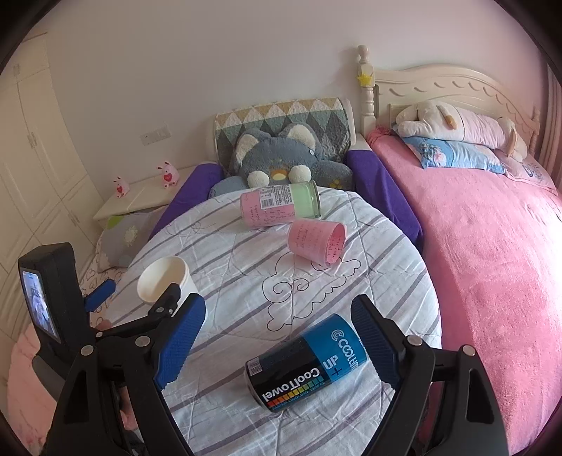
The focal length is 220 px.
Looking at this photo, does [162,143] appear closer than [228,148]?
No

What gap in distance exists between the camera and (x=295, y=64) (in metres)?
0.850

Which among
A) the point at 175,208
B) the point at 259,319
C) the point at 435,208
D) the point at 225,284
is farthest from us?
the point at 175,208

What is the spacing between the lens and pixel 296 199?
1.165 feet

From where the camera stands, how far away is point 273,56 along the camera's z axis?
2.716ft

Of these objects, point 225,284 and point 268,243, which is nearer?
point 225,284

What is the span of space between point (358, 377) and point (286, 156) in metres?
0.856

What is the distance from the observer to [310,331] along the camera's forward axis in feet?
0.655

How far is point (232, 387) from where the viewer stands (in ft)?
0.692

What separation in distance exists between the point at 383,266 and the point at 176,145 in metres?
1.422

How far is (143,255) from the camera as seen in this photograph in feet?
1.332

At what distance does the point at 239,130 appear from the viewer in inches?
38.13

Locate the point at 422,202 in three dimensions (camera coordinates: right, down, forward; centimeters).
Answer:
(48.3, -12.5, 59.8)

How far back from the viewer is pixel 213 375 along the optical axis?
22.3 cm

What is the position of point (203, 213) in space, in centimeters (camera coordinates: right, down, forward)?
(-16.4, -6.1, 46.6)

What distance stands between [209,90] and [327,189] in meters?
1.038

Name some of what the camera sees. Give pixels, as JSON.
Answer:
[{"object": "pink bed", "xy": [492, 253]}]

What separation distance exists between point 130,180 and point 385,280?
1.861 metres
